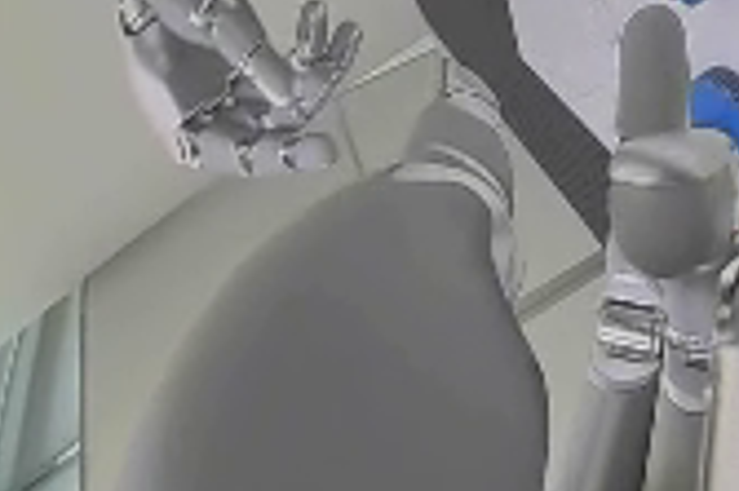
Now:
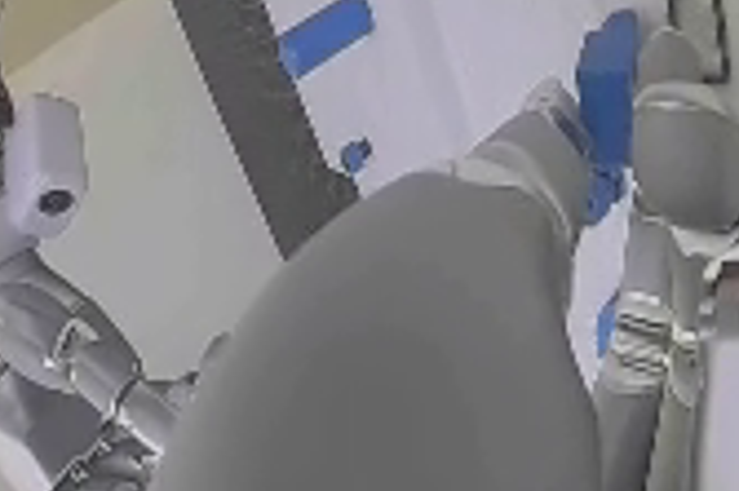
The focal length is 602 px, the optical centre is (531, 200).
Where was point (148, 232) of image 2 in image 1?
out of view
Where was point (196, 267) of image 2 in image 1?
out of view
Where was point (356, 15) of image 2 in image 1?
out of view
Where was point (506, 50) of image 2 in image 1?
out of view
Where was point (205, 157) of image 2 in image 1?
out of view
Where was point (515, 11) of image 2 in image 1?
out of view
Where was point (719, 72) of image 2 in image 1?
out of view
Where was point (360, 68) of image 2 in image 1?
out of view
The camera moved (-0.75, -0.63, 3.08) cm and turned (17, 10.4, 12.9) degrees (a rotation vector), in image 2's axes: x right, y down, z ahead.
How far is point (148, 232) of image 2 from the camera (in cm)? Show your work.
Same point in image 1: out of view, so can't triangulate
Depth by eye ≈ 133.6 cm
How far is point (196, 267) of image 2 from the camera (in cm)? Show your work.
Same point in image 1: out of view, so can't triangulate
Depth by eye ≈ 144.9 cm
